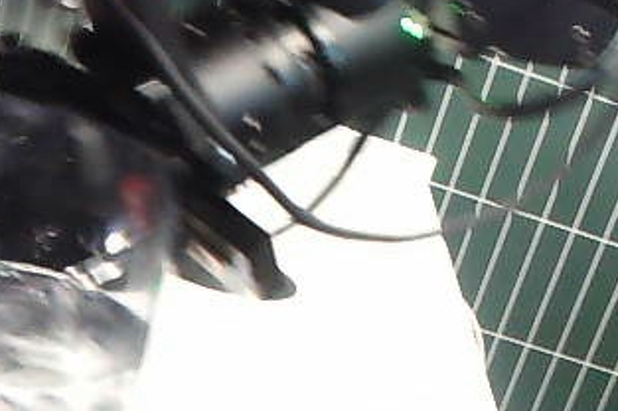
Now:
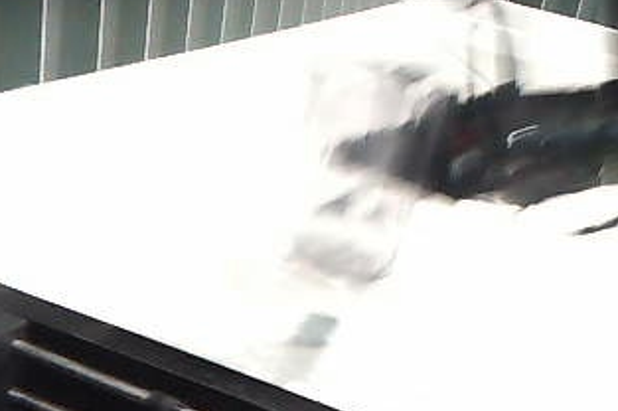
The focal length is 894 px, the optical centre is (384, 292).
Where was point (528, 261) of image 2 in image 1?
[296, 360]
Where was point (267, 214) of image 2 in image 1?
hidden
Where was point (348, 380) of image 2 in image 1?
out of view
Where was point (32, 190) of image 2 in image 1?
out of view
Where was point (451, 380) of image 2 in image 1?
out of view
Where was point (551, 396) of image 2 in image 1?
out of view
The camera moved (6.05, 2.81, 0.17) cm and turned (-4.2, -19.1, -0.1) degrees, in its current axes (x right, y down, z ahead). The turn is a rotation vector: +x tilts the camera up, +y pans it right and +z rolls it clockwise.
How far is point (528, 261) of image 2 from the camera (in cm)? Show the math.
Same point in image 1: (296, 360)
Lens distortion: small
With the camera's turn undone = (296, 360) rotated by (4.2, 19.1, 0.1) degrees = (598, 295)
Shift in x = 598 - 528 = 70 px
Pixels from centre = 598 - 384 = 214 px
Depth = (focal length * move right - pixels from centre * move ahead) / shift = (894 * 6.05 - 214 * 0.17) / 70 = (5408.7 - 36.38) / 70 = 5372.32 / 70 = 76.7 cm
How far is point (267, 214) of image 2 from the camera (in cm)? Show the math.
Same point in image 1: hidden, so can't triangulate
Depth ~ 73.8 cm
